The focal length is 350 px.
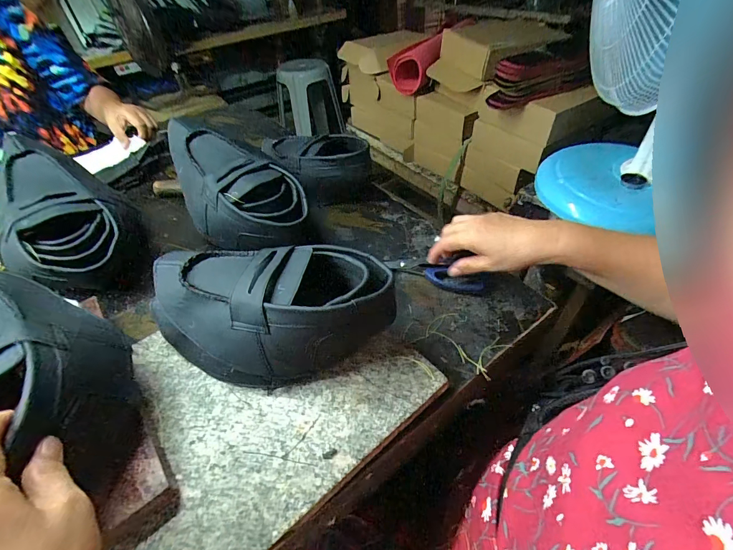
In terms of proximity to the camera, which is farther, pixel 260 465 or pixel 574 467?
pixel 260 465

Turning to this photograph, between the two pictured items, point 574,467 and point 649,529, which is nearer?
point 649,529

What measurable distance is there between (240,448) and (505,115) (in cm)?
82.0

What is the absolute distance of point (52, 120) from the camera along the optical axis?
0.884 meters

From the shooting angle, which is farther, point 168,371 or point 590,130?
point 590,130

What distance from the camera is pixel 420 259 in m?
0.480

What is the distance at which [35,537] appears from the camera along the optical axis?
0.562ft

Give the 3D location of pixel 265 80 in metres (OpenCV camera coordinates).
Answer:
(-0.708, -1.356, 2.419)

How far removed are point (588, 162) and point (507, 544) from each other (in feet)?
2.335

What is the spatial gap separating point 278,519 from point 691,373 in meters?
0.305

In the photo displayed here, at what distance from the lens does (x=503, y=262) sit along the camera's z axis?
15.09 inches

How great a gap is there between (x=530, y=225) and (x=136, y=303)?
0.513 metres

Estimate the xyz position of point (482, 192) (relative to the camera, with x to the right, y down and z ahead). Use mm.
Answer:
(343, -245, 1028)

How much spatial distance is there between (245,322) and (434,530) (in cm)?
30.2

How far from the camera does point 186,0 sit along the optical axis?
72.06 inches

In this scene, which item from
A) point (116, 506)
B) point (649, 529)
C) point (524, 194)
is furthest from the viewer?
point (524, 194)

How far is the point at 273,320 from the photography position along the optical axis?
0.314 meters

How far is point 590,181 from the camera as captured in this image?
0.664m

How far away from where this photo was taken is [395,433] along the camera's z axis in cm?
31.7

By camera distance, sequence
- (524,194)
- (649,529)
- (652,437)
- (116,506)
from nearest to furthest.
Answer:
(649,529), (652,437), (116,506), (524,194)

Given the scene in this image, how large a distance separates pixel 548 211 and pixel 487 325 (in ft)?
1.395

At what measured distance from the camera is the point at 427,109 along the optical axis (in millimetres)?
995

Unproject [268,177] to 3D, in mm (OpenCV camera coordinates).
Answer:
(-139, -139, 492)
